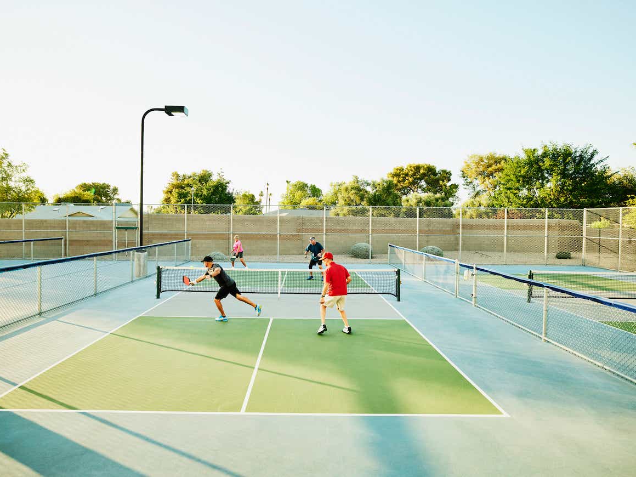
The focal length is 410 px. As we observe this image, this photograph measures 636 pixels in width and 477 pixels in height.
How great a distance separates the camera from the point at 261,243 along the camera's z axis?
87.9 ft

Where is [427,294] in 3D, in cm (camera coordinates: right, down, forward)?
(375, 193, 1411)

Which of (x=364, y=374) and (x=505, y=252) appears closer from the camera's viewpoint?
(x=364, y=374)

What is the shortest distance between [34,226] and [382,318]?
24.9 m

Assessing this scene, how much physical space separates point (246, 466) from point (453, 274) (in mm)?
15372

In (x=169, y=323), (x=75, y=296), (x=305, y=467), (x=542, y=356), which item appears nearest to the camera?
(x=305, y=467)

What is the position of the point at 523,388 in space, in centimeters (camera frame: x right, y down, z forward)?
(309, 226, 623)

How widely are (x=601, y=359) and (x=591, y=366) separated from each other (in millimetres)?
504

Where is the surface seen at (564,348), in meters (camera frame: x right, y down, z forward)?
(4.80, 2.15, 8.11)

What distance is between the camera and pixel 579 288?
16.0 m

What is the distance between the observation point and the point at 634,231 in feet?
80.8

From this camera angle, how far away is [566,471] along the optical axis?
165 inches

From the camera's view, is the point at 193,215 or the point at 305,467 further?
the point at 193,215

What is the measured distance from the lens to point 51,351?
23.8 feet

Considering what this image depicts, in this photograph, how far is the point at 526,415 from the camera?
537 centimetres

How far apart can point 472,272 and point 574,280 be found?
8495 mm

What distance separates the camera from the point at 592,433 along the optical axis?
4.96 m

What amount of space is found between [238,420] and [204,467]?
950 mm

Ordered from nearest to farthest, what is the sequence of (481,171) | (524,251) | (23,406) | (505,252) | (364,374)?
(23,406)
(364,374)
(505,252)
(524,251)
(481,171)

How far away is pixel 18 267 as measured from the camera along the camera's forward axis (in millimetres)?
9157

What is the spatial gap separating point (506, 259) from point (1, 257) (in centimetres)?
3226

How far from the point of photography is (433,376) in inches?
259

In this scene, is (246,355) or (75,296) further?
(75,296)
